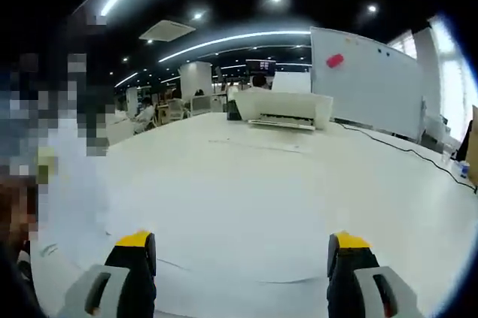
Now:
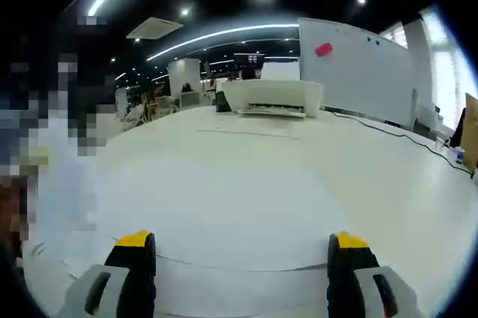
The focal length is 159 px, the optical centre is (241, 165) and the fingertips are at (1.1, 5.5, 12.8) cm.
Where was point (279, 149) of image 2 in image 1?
[287, 165]
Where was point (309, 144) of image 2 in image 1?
[317, 161]
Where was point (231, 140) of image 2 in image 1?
[241, 153]
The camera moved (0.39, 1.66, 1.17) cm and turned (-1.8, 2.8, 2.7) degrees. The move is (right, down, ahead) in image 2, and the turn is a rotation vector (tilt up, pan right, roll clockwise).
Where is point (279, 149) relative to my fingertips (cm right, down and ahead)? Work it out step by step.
In image 1: (287, 165)
Lens distortion: small
Without the rotation = (287, 165) rotated by (1.8, -2.8, -2.7) degrees = (279, 158)
Shift in y = 158 − 149 = 9 px, too small to triangulate
Depth by eye ≈ 29.4 cm
Right of the camera ≈ 7.2 cm
Down from the camera ≈ -3.0 cm
From the fingertips = (right, down, depth) − fingertips = (7.2, -3.0, 29.4) − (1.1, 5.5, 12.8) = (6.1, -8.5, 16.6) cm
Between the fingers? no
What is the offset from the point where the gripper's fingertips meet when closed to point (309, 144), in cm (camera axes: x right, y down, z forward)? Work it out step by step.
In image 1: (317, 161)
Lens distortion: small
Without the rotation = (317, 161) rotated by (1.8, -2.8, -2.7) degrees = (307, 153)
Shift in y = 153 − 144 = 9 px, too small to triangulate
Depth by eye ≈ 31.0 cm
Right of the camera ≈ 14.3 cm
Down from the camera ≈ -4.3 cm
From the fingertips = (right, down, depth) − fingertips = (14.3, -4.3, 31.0) − (1.1, 5.5, 12.8) = (13.2, -9.8, 18.2) cm
Between the fingers? no
